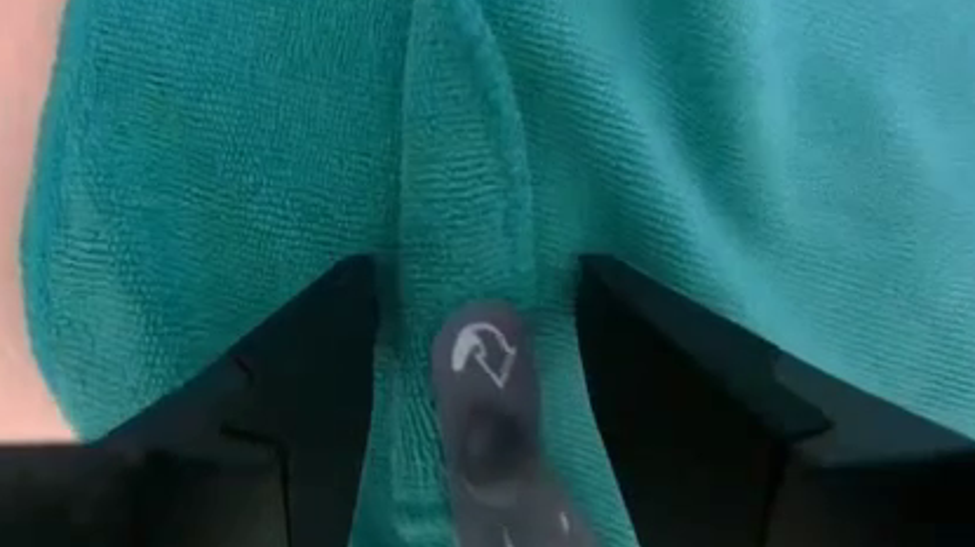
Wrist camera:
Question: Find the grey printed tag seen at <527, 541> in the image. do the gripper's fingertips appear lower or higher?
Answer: higher

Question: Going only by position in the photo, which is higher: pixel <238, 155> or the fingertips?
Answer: pixel <238, 155>

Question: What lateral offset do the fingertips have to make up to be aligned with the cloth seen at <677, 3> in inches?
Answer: right by 1.1 in

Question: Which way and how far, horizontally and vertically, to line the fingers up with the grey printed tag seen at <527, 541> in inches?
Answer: right by 0.2 in, down by 1.3 in

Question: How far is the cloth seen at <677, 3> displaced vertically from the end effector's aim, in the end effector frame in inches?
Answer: up by 1.6 in

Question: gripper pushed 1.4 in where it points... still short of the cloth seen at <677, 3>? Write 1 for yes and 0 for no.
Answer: 0

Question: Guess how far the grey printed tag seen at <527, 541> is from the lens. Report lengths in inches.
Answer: 4.3 in

